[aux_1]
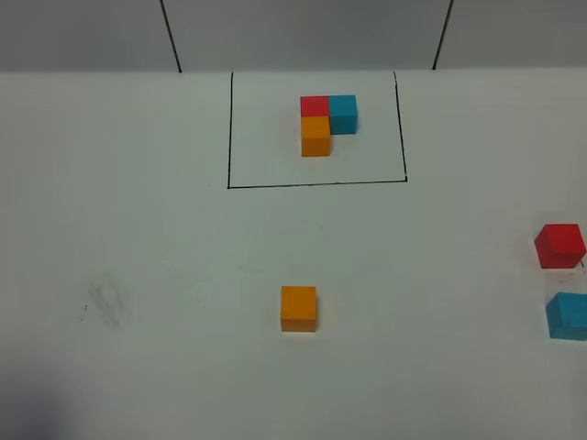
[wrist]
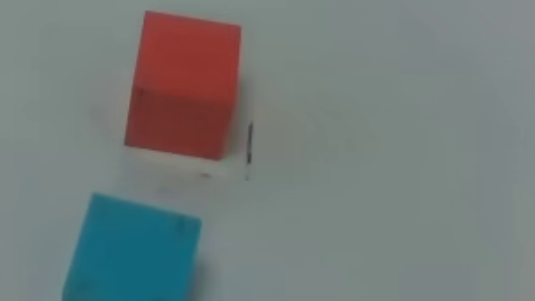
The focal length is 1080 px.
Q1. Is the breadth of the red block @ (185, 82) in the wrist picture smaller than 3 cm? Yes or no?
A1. No

